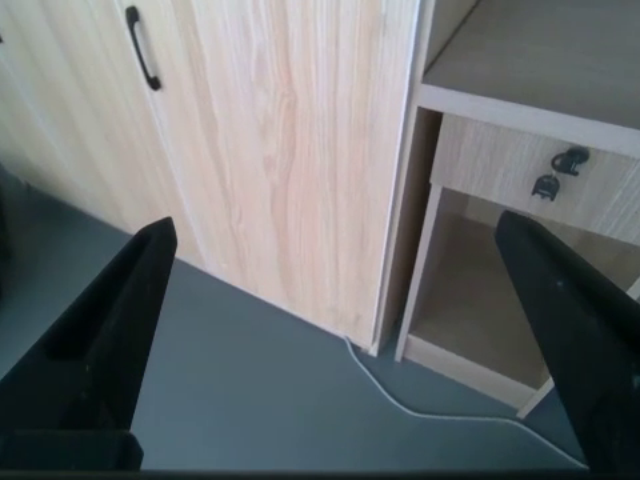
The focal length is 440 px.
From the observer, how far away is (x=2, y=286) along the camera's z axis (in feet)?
3.668

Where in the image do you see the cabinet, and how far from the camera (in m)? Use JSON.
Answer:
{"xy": [266, 134], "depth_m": 0.633}

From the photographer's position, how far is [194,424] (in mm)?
902

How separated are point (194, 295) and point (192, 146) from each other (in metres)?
0.484

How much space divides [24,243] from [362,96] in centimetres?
114.0

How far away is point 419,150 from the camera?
1.887ft

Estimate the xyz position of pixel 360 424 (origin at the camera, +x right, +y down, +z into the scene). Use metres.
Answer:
(0.083, 0.382, 0.899)

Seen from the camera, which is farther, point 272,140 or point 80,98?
point 80,98

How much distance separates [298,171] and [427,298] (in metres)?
0.439

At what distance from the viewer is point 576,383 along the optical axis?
0.098 meters

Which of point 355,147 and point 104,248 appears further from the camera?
point 104,248

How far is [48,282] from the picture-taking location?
1.118m

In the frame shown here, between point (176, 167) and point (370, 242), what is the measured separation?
381 mm

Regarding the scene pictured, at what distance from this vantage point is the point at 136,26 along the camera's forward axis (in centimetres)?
60.1

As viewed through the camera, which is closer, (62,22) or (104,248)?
(62,22)

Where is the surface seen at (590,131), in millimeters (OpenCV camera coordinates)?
(260, -104, 438)

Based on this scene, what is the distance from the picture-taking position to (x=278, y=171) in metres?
0.675

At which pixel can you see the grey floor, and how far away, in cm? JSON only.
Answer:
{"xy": [266, 387], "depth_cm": 94.6}

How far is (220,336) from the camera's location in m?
1.021
